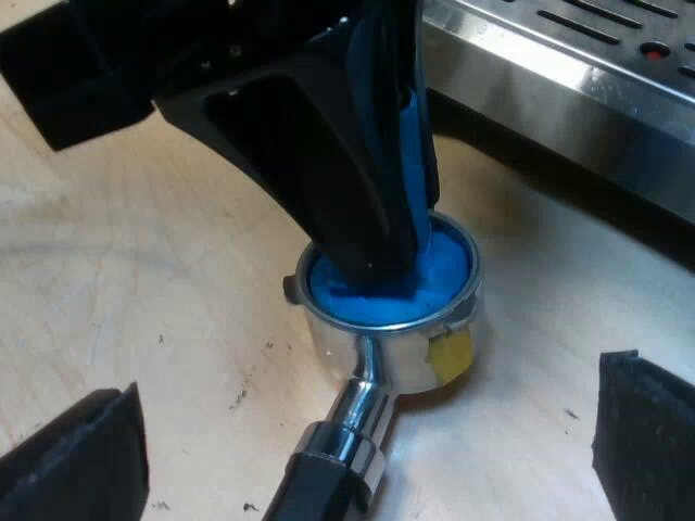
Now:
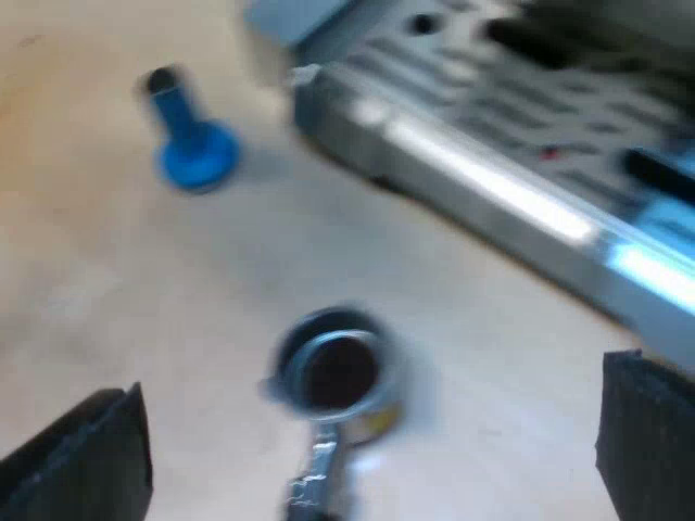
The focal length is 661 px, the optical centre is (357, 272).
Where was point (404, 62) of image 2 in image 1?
out of view
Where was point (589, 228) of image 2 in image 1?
out of view
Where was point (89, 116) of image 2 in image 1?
hidden
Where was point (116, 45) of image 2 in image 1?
out of view
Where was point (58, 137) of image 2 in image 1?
hidden
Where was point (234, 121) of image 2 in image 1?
hidden
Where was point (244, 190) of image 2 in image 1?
hidden
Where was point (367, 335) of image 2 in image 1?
hidden
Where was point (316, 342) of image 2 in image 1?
hidden
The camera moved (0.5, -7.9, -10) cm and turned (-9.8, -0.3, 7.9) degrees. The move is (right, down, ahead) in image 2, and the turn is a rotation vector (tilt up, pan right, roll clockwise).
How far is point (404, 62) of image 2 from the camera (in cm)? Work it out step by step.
In image 1: out of view, so can't triangulate
Estimated depth ≈ 37.2 cm
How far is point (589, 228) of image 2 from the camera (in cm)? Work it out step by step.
In image 1: out of view, so can't triangulate
Estimated depth ≈ 30.6 cm
